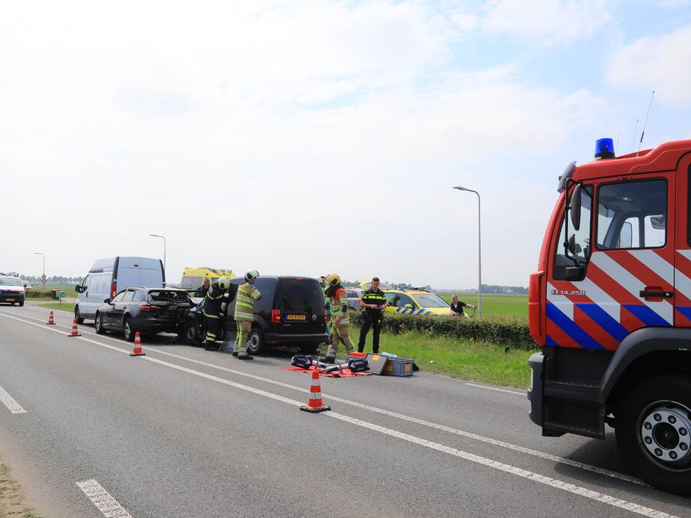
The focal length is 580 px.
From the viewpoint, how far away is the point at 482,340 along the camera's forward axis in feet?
49.8

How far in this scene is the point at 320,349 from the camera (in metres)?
15.4

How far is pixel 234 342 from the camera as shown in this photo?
14.7 m

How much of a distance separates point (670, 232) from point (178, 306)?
13.9 metres

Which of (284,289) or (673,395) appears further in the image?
(284,289)

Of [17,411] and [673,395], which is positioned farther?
[17,411]

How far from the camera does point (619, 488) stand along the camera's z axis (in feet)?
15.5

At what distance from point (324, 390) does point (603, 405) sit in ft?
15.9

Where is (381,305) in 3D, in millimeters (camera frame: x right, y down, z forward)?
(851, 1090, 13579)

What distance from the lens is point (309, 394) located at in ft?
26.2

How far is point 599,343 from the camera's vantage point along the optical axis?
5.11m

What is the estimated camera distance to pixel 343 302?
12556 mm

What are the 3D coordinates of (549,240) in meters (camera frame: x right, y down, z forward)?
(1.91, -0.17, 5.44)

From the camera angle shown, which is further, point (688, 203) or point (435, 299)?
point (435, 299)

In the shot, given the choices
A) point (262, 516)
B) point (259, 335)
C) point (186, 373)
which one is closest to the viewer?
point (262, 516)

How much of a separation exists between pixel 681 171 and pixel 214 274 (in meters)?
30.7

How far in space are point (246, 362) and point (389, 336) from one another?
6.07m

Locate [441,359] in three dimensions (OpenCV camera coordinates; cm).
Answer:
(220, 229, 1324)

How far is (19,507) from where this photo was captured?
413cm

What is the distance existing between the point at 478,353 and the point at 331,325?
3.63 m

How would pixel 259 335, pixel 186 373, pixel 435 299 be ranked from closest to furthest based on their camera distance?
pixel 186 373 → pixel 259 335 → pixel 435 299

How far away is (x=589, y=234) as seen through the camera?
525 centimetres

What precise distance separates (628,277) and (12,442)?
6.12m
